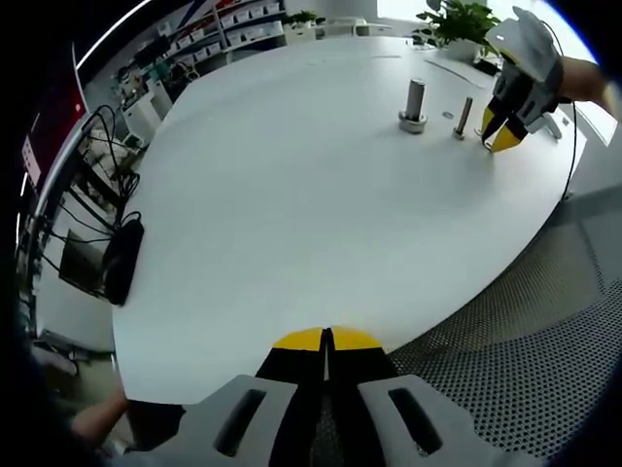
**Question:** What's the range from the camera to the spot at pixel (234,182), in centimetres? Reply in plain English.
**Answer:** From the lens, the spot at pixel (234,182) is about 20.3 centimeters away.

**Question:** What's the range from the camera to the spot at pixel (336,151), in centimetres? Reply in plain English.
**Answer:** From the lens, the spot at pixel (336,151) is about 20.5 centimeters away.

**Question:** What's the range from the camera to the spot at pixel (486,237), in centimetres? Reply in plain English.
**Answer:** From the lens, the spot at pixel (486,237) is about 13.9 centimeters away.

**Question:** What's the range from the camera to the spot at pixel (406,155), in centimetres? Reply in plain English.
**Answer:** From the lens, the spot at pixel (406,155) is about 19.3 centimeters away.

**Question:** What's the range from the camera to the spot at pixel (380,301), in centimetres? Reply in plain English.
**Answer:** From the lens, the spot at pixel (380,301) is about 13.2 centimeters away.

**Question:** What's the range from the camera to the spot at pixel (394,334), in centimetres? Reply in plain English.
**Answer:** From the lens, the spot at pixel (394,334) is about 12.0 centimeters away.

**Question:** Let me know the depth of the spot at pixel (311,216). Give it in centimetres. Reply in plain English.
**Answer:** The distance from the camera to the spot at pixel (311,216) comes out to 17.0 centimeters.

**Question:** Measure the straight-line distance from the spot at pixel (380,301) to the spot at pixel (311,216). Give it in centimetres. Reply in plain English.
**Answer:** The direct distance between the spot at pixel (380,301) and the spot at pixel (311,216) works out to 8.6 centimeters.

